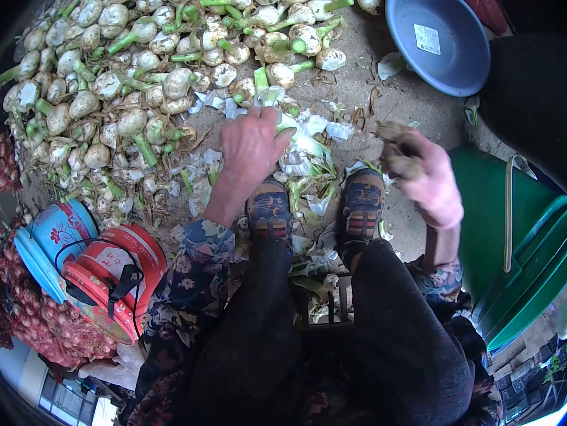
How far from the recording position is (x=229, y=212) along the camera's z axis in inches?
10.32

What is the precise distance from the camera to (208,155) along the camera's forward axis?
0.396 metres

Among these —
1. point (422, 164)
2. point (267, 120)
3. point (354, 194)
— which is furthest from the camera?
point (354, 194)

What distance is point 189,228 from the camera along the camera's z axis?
263 millimetres

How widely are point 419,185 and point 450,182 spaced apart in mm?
47

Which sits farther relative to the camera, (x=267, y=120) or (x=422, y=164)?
(x=267, y=120)

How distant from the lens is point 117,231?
0.427m

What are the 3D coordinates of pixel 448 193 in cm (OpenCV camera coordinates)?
(17.2, -2.2, 18.0)

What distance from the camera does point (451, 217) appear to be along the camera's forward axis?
19.0 cm

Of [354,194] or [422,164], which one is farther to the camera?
[354,194]

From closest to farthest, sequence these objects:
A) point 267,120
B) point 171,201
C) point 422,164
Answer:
point 422,164, point 267,120, point 171,201

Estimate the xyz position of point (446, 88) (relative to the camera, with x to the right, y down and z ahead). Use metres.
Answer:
(0.266, -0.209, 0.239)

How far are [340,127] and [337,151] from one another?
5.7 cm

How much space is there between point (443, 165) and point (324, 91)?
248mm

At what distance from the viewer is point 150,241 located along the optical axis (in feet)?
1.620

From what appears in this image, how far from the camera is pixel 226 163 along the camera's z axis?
267 mm

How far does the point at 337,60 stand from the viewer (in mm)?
273

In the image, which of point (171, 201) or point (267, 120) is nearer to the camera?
point (267, 120)

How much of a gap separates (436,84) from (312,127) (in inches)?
9.27

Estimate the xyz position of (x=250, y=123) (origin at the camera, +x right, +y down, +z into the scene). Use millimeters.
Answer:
(-39, -106, 241)

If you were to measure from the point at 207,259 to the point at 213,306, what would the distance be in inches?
2.45

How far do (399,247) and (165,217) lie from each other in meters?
0.600

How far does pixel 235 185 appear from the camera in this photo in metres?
0.258
